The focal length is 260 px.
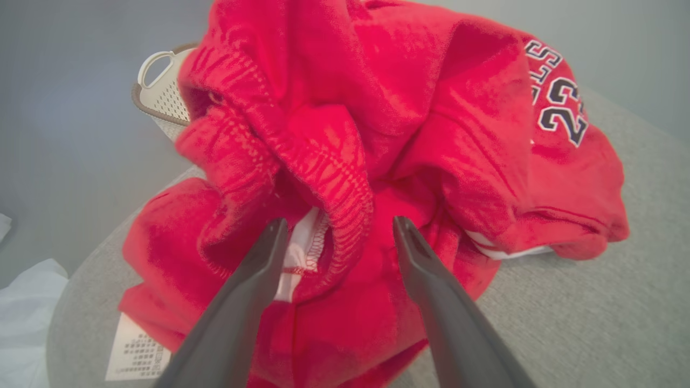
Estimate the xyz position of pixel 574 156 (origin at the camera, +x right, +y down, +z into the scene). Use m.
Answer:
(0.120, -0.026, 0.134)

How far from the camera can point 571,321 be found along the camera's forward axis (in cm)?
13.3

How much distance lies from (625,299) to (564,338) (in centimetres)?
5.0

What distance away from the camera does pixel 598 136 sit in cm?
14.3

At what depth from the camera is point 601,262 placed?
15.0 cm

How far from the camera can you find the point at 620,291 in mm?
142

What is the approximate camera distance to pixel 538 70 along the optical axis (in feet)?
0.459

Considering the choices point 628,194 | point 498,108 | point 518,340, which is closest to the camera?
point 498,108

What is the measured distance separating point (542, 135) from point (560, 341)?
4.18 inches

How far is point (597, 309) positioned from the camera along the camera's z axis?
0.136 m

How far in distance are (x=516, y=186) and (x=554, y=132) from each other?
0.064m

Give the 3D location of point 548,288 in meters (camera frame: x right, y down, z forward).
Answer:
(0.111, 0.045, 0.140)

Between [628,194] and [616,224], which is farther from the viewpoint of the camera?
[628,194]

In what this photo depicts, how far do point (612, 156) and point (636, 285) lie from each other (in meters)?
0.078

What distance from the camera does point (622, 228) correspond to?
12.6cm

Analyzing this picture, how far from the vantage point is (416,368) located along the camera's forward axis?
0.395 ft

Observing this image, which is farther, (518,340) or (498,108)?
(518,340)
